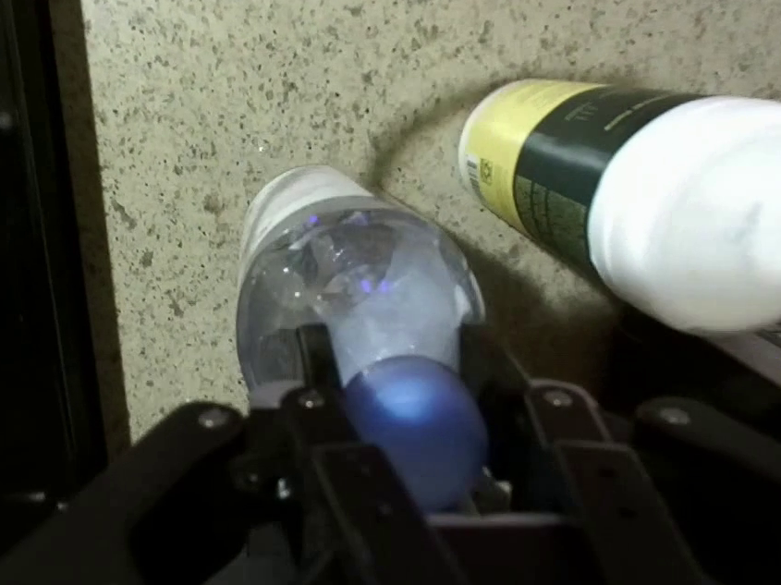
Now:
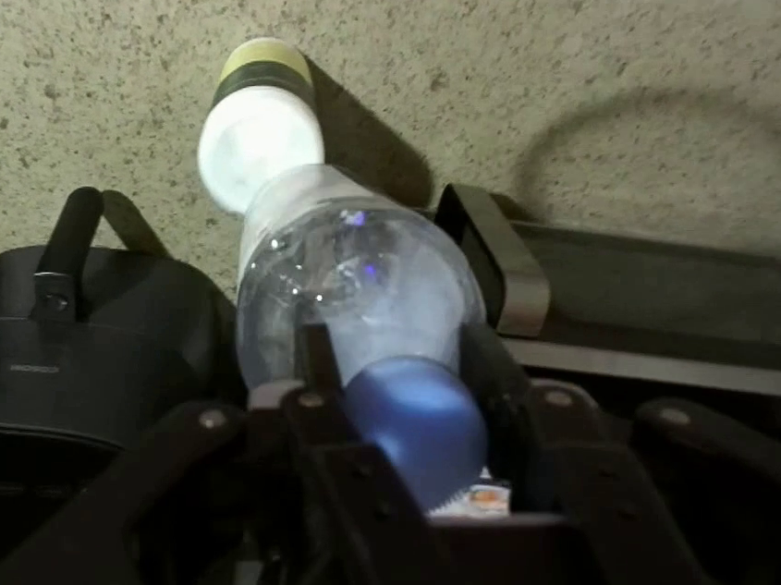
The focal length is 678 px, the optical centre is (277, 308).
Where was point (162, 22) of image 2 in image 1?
[368, 80]
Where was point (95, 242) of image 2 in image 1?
hidden
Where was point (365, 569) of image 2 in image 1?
on the gripper
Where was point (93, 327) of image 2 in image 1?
hidden
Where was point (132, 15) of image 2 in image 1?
[326, 76]
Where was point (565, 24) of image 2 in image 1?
out of view
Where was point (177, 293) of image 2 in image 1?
hidden
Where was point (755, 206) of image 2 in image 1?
out of view
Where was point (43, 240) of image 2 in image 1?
hidden
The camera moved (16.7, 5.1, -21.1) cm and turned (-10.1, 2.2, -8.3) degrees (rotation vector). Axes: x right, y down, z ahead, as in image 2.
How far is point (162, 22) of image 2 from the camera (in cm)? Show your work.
Same point in image 1: (368, 80)
Lens distortion: small
Corrected for the turn = (368, 80) rotated by (10.1, -2.2, 8.3) degrees = (391, -45)
Shift in x = 391 − 162 = 229 px
Pixels from centre = 391 − 277 = 114 px
Depth = (focal length × move right − pixels from centre × move ahead) / shift = (678 × 16.7 − 114 × (-21.1)) / 229 = (11322.6 − (-2405.4)) / 229 = 13728 / 229 = 59.9 cm
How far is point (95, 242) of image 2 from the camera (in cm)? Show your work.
Same point in image 1: hidden, so can't triangulate
Depth by eye ≈ 70.3 cm
